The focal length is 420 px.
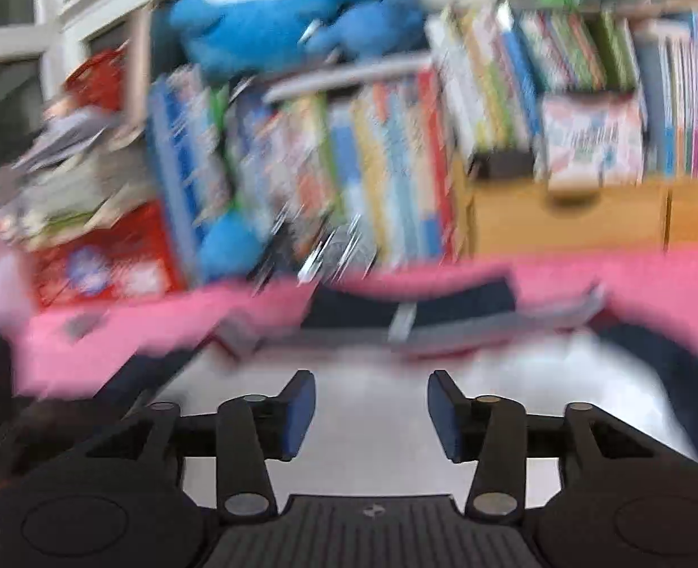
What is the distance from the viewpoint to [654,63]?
318mm

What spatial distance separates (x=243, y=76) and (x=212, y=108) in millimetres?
52

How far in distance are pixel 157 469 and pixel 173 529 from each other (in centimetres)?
1.6

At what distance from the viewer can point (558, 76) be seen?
13.77 inches

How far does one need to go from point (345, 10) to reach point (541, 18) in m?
0.212

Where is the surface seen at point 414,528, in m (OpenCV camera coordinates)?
(0.009, 0.034, 0.051)

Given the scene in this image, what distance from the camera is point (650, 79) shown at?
1.067 ft

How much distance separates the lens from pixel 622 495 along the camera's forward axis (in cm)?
5.0

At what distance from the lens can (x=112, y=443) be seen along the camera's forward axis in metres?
0.073

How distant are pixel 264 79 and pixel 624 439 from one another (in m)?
0.474

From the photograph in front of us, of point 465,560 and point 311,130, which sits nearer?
point 465,560

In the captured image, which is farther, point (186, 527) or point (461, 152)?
point (461, 152)

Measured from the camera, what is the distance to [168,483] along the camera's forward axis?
0.058 meters

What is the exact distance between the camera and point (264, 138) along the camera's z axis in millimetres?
459

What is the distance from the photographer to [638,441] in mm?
66

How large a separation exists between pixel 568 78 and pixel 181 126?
16.72 inches

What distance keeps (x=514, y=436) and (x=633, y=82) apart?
0.427 m

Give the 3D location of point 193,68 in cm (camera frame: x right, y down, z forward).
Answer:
(-18.1, -24.6, 41.7)

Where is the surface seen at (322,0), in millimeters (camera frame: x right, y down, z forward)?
(-34, -311, 390)

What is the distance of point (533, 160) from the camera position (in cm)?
38.2

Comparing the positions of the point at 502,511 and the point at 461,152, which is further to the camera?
the point at 461,152

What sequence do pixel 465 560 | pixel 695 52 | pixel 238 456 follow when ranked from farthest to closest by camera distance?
pixel 695 52, pixel 238 456, pixel 465 560

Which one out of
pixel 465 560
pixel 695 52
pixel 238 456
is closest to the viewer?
pixel 465 560
